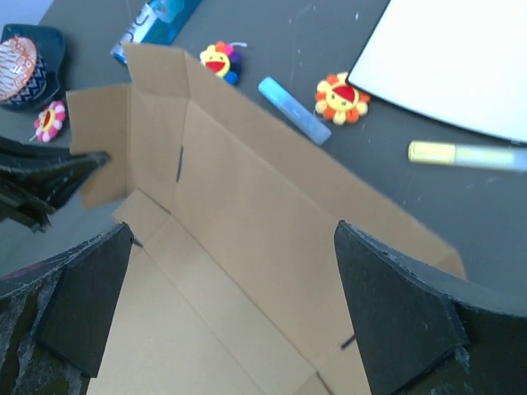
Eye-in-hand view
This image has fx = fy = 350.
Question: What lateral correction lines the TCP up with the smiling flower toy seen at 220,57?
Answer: Left by 25 mm.

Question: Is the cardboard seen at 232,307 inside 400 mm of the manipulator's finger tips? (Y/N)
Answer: Y.

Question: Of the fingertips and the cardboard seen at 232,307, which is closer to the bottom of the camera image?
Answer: The cardboard seen at 232,307.

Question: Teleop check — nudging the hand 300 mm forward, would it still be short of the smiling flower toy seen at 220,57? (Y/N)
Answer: Y.

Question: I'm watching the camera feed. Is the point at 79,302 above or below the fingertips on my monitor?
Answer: Below.

